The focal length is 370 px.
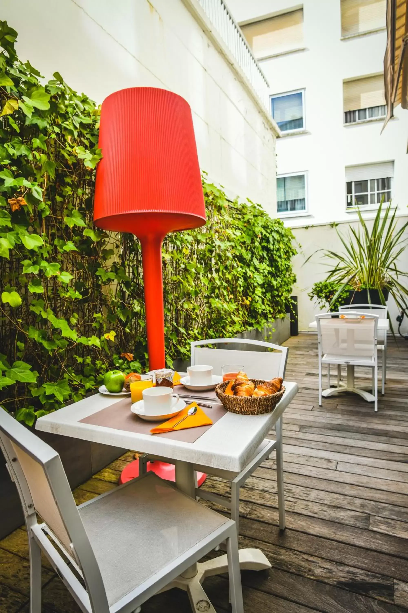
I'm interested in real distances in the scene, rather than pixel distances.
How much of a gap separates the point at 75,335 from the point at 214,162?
282cm

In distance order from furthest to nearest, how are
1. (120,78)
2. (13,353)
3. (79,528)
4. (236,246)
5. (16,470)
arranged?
(236,246) → (120,78) → (13,353) → (16,470) → (79,528)

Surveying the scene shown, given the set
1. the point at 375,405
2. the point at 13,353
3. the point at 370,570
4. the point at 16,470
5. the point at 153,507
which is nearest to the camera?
the point at 16,470

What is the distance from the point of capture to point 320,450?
7.59 feet

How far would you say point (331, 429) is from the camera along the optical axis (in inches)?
103

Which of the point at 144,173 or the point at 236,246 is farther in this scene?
the point at 236,246

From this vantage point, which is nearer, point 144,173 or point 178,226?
point 144,173

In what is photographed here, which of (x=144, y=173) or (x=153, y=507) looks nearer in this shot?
(x=153, y=507)

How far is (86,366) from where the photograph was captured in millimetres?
1948

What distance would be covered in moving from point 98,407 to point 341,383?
3.05 metres

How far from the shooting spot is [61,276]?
160 cm

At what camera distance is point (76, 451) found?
1.89 m

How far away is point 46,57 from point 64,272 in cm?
116

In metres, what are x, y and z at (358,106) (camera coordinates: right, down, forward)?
(3.39, -4.37, 8.03)

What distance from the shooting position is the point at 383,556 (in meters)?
1.41

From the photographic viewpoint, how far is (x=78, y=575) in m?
1.08

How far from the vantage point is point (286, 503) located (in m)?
1.77

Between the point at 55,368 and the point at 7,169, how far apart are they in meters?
0.88

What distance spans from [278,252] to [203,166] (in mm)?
2045

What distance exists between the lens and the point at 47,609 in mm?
1196

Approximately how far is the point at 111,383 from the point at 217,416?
457mm

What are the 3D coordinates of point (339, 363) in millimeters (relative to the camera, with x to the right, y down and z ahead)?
(1118, 468, 3027)

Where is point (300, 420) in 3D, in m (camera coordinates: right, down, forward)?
(0.74, 0.87, 2.82)
